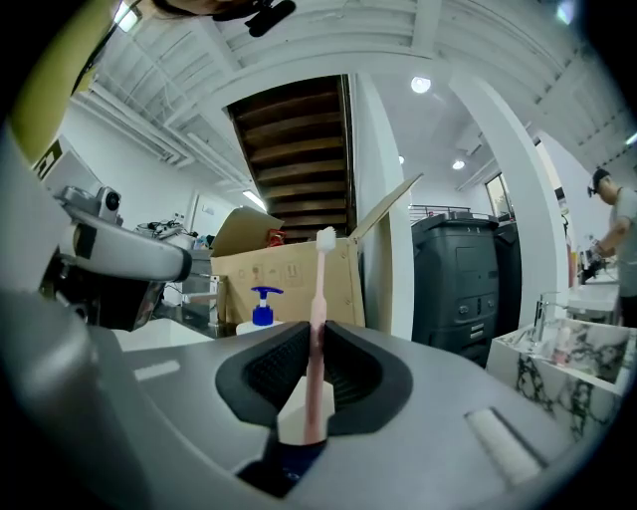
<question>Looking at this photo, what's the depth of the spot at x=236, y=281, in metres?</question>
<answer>About 0.449 metres from the camera.</answer>
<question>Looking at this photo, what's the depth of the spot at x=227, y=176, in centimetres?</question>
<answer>Close to 228.9 centimetres.</answer>
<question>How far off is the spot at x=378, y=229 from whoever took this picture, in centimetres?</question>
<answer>Its depth is about 81.9 centimetres.</answer>
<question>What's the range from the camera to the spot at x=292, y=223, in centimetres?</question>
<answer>241.2 centimetres or so.</answer>
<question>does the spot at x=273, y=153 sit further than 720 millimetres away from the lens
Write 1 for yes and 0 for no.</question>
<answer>1</answer>
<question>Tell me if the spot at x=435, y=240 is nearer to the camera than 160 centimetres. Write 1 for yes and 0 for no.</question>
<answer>1</answer>
